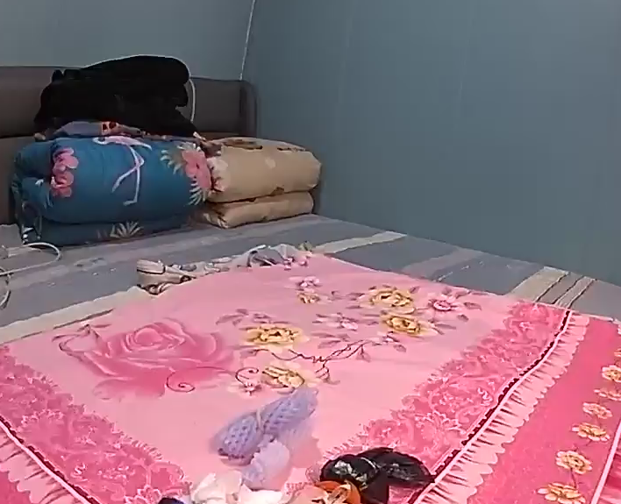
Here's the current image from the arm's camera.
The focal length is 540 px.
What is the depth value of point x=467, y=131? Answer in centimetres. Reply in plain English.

The camera is separated from point x=467, y=131 by 203.9 centimetres.

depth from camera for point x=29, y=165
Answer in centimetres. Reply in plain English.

The camera sees point x=29, y=165 at a depth of 169.2 centimetres.

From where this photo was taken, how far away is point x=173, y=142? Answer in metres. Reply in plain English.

Measured from the camera, point x=173, y=142 is 1.860 metres away.

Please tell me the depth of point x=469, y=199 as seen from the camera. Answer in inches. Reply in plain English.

Point x=469, y=199 lies at roughly 81.1 inches from the camera.

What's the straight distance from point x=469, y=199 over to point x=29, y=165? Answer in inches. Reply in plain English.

The estimated distance from point x=29, y=165 to point x=469, y=199 is 64.9 inches.

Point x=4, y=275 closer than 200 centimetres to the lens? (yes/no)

yes

